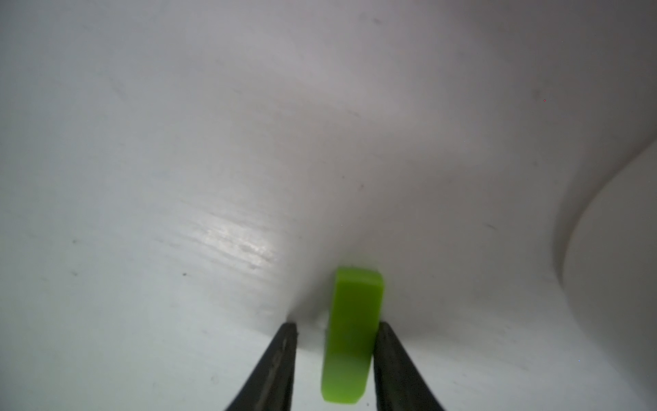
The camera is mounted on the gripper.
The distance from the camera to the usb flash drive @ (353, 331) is 8.4 centimeters.
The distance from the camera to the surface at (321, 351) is 9.6 centimeters.
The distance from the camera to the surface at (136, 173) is 7.2 centimeters.
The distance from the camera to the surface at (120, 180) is 7.3 centimeters.
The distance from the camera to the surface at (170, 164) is 7.2 centimeters.
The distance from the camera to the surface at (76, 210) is 7.6 centimeters.
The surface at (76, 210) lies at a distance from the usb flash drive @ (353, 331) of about 10.1 centimeters.
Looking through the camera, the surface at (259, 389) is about 6.4 centimeters away.
